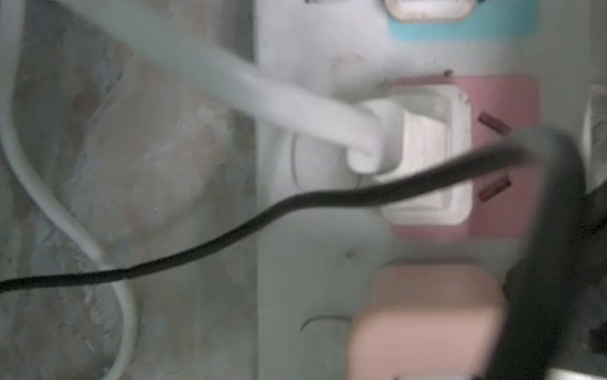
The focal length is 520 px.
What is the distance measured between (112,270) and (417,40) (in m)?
0.113

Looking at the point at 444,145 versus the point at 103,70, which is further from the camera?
the point at 103,70

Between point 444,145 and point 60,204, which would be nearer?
point 444,145

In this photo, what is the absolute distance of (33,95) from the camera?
17.9cm

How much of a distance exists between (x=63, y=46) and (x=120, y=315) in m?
0.077

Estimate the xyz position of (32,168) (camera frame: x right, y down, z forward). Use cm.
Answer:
(-7.7, -0.7, 18.1)

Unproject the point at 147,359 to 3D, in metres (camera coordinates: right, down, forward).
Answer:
(-0.043, 0.047, 0.174)

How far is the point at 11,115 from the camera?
0.598 ft

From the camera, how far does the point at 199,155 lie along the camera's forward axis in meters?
0.164

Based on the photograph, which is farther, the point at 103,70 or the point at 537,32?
the point at 103,70

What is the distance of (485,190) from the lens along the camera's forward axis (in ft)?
0.369

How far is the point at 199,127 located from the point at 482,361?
116 mm

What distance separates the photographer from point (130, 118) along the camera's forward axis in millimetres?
170

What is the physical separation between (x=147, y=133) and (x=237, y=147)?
28mm

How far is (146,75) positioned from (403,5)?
0.284 feet

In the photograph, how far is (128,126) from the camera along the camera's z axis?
0.170 metres

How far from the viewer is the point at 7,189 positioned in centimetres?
18.5

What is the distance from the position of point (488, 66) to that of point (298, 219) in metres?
0.057

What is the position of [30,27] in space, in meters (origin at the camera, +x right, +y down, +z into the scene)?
(-0.078, -0.046, 0.178)

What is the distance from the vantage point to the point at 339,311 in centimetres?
12.7

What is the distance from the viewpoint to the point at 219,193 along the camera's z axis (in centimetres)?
16.3
